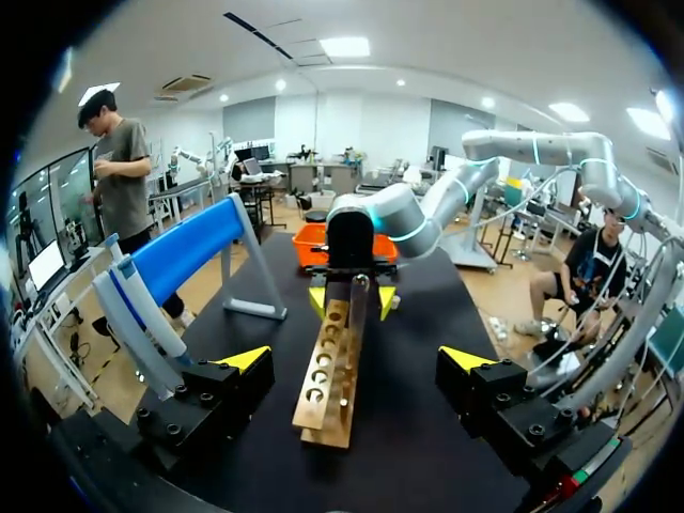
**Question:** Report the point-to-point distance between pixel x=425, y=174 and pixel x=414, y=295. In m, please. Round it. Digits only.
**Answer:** 4.7

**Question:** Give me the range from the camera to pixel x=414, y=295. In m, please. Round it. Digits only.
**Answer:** 0.6

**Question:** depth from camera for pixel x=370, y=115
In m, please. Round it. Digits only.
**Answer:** 4.2

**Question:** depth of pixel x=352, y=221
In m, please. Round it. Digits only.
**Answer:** 0.3

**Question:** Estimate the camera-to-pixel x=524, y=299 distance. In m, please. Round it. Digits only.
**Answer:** 1.8

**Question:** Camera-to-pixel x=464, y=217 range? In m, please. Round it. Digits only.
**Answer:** 4.0

